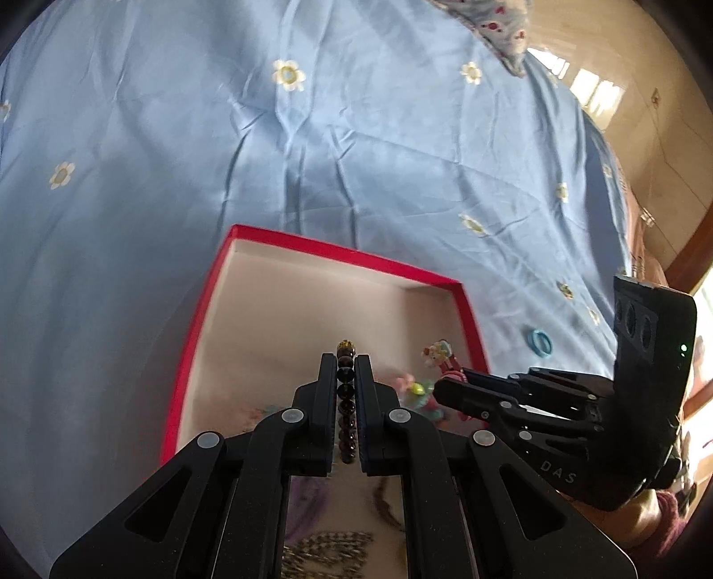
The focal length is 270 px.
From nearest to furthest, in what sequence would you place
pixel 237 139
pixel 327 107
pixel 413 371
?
1. pixel 413 371
2. pixel 237 139
3. pixel 327 107

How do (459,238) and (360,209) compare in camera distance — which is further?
(459,238)

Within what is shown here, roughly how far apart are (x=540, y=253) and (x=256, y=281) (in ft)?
1.529

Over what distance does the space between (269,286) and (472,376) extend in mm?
154

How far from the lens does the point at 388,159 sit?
1.119 feet

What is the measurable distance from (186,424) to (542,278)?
1.528 feet

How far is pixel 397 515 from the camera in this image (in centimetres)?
12.3

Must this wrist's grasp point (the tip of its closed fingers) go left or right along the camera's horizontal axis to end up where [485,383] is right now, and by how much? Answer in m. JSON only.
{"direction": "right", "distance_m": 0.089}

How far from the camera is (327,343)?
0.615ft

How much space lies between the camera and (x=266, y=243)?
0.662ft

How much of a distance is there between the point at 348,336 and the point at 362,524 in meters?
0.131

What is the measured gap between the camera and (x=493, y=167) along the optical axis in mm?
392

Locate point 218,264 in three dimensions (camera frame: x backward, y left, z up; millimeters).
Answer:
(-164, 81, 18)

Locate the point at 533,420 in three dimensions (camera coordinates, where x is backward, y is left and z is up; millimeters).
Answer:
(-103, -95, -64)

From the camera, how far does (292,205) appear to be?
0.279 m

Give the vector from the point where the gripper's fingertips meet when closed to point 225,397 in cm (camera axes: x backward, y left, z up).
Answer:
(-1.0, 6.8, -2.6)

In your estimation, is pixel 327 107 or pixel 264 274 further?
pixel 327 107

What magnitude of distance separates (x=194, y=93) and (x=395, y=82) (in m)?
0.272

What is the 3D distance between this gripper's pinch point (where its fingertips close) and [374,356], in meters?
0.069

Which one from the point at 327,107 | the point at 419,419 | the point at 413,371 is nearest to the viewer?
the point at 419,419

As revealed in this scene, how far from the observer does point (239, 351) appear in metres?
0.161

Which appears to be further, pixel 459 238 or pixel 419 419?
pixel 459 238

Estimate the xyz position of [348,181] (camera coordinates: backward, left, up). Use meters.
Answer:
(-0.312, -0.005, 0.135)

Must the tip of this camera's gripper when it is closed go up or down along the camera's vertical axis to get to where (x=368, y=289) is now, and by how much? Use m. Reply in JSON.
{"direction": "up", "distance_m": 0.038}

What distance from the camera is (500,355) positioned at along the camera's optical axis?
0.776 feet

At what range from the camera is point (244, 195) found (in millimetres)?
268

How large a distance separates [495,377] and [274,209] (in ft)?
0.832
